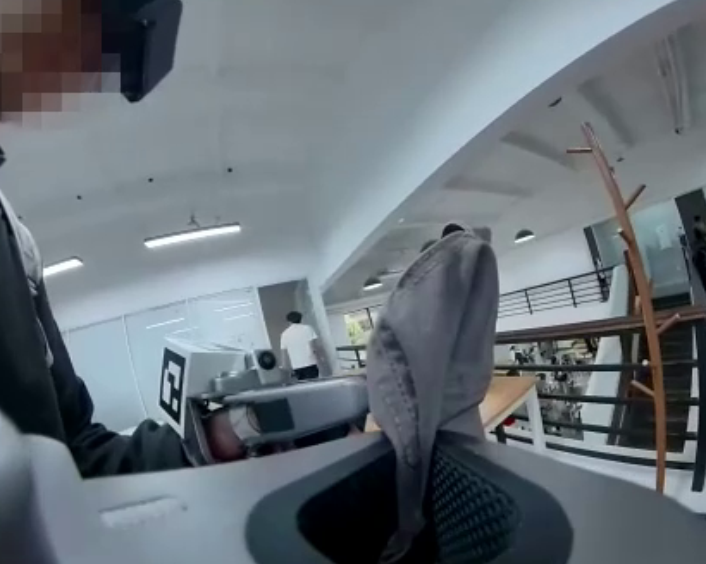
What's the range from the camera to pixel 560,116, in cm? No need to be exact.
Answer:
approx. 270 cm
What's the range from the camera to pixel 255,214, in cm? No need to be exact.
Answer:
approx. 440 cm
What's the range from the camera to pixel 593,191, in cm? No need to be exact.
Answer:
approx. 439 cm
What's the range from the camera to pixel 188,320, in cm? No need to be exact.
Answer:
approx. 397 cm
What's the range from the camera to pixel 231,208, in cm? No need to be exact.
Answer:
approx. 421 cm
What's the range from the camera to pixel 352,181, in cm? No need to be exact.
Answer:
approx. 294 cm
